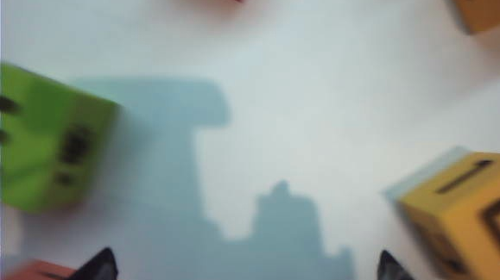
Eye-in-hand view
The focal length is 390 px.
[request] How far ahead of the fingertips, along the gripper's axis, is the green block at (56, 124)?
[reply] 68 mm.
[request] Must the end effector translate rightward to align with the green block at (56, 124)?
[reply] Nope.
